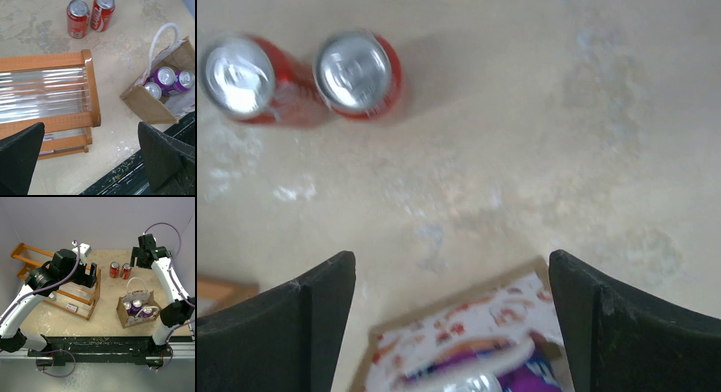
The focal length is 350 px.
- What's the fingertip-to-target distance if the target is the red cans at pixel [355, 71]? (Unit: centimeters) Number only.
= 16.6
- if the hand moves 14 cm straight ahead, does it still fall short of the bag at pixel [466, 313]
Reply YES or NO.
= NO
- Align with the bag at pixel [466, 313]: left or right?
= right
